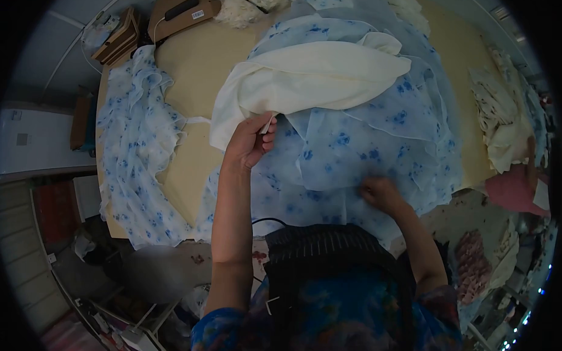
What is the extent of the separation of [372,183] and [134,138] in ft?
2.521

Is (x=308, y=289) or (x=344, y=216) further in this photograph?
(x=344, y=216)

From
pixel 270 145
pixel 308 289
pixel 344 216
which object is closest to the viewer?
pixel 308 289

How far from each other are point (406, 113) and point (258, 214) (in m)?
0.450

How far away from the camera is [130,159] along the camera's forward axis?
20.72 inches

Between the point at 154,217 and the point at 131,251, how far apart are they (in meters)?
1.982

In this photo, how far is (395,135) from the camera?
14.54 inches

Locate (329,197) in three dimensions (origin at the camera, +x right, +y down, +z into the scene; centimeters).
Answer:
(12.0, 5.4, 45.1)

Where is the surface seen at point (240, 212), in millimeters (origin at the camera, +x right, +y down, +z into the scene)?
(-78, 71, 349)

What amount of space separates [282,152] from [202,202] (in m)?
0.333

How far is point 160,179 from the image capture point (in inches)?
23.70

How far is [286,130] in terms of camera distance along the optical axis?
43.3cm

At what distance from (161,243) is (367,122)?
0.813 meters

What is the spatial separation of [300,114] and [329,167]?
5.20 inches

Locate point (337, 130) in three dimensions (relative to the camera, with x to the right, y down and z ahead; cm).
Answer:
(12.4, -9.8, 38.7)

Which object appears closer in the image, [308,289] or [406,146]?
[308,289]

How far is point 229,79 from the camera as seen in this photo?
0.409 metres

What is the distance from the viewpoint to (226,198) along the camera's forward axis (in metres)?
0.340

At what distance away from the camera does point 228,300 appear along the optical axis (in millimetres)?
263

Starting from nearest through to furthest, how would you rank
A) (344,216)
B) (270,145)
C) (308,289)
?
(308,289) → (270,145) → (344,216)

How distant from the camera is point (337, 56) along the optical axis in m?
0.308

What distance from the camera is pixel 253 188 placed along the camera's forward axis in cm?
49.5
